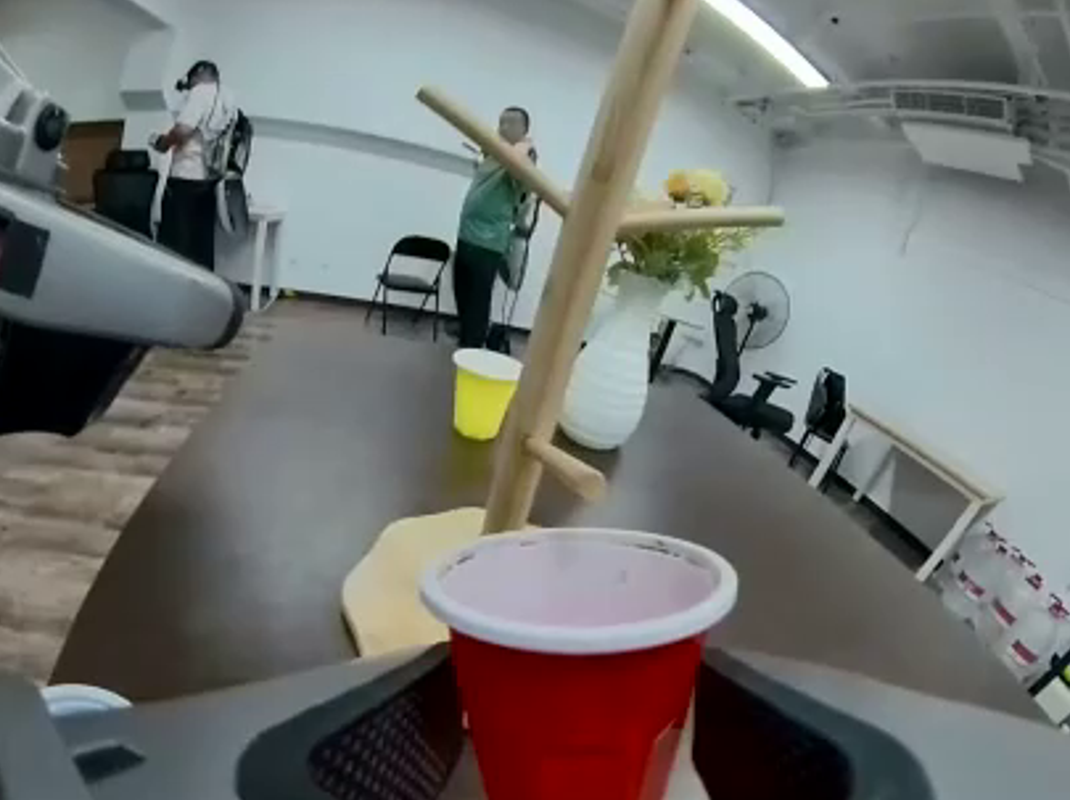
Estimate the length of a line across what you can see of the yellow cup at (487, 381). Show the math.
Physical span ≈ 9.3 cm
Edges: (487, 349), (487, 439)
Span in the image = 439 - 349 = 90 px
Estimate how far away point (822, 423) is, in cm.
260.9
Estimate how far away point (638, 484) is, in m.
0.422
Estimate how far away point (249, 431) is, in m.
0.280
